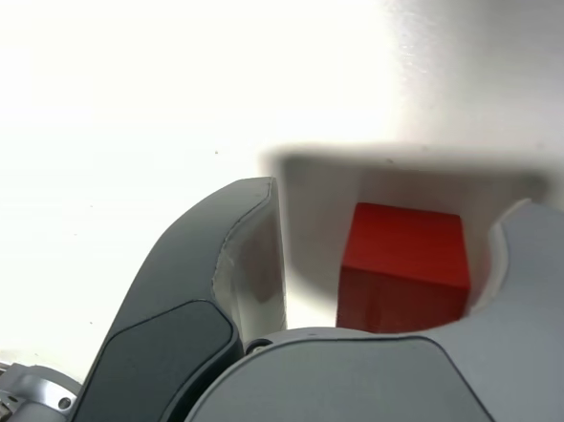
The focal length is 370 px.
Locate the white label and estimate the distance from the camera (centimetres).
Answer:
There isn't a white label in this view.
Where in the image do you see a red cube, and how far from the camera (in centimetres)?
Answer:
(405, 263), 11.9 centimetres
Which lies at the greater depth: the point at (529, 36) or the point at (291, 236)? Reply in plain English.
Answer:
Between the point at (529, 36) and the point at (291, 236), the one lying at greater depth is the point at (291, 236).
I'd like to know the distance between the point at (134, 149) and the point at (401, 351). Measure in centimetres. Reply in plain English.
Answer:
Taking depth into account, the point at (134, 149) and the point at (401, 351) are 15.5 centimetres apart.
